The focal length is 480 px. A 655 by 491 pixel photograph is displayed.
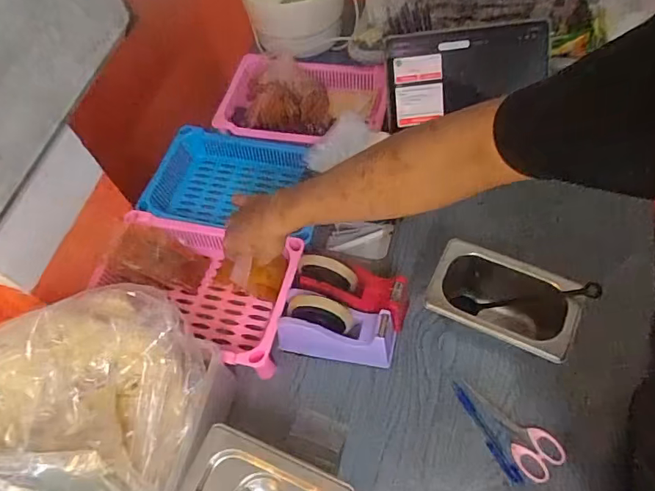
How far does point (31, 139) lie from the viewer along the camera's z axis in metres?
0.575

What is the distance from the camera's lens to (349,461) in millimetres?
613

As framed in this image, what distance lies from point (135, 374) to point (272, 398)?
186 mm

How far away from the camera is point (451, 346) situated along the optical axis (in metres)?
0.673

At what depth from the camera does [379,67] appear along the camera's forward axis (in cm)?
88.1

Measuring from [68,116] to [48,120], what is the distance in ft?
0.119

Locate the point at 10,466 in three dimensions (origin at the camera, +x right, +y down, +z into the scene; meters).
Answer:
(-0.288, 0.200, 0.434)

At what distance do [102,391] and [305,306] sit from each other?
10.20 inches

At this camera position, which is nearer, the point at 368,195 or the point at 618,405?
the point at 368,195

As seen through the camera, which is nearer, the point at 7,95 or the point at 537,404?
the point at 7,95

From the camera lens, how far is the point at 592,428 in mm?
594

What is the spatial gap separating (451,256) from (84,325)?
464 millimetres

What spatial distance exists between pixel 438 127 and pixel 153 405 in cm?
43.3

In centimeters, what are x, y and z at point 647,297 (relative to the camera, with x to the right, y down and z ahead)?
(41.6, 6.7, 62.2)

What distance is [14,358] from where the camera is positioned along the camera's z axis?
518 millimetres

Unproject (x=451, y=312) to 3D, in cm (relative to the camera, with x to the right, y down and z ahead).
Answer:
(15.5, 8.3, 59.7)

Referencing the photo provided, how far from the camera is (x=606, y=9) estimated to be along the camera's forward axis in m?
0.808

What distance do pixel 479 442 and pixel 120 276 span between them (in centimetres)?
56.4

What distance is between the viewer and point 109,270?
2.377 ft

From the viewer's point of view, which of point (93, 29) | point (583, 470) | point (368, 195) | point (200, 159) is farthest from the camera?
point (200, 159)

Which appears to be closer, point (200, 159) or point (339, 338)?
point (339, 338)

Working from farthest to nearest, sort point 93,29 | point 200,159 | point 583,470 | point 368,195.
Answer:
point 200,159
point 93,29
point 583,470
point 368,195

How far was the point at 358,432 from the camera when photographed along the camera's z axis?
0.633 m
